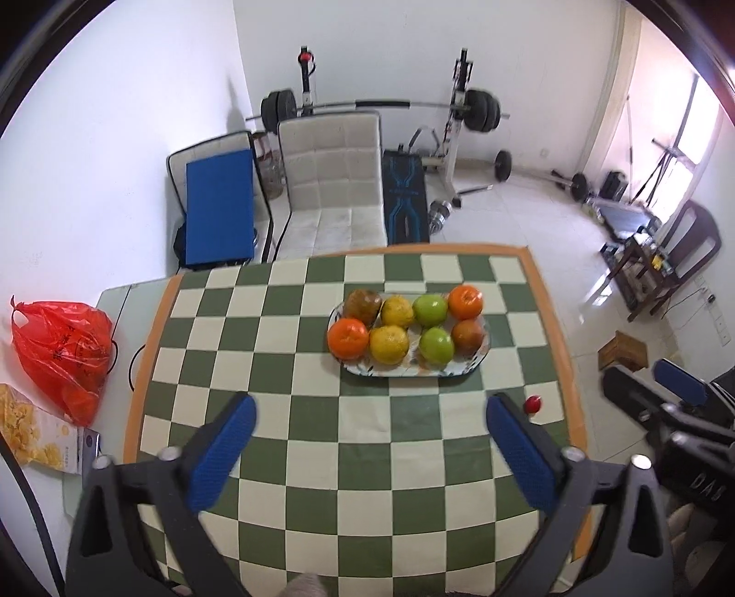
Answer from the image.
(1) How far away from the viewer does the spot at pixel (497, 192) sit?
Solution: 2.01 m
(2) Identify the one closer to the camera: the spot at pixel (272, 176) or the plate seen at (483, 355).
Solution: the plate seen at (483, 355)
(3) Distance from camera to the spot at pixel (438, 157): does it exceed 4 m? (Y/N)
Solution: N
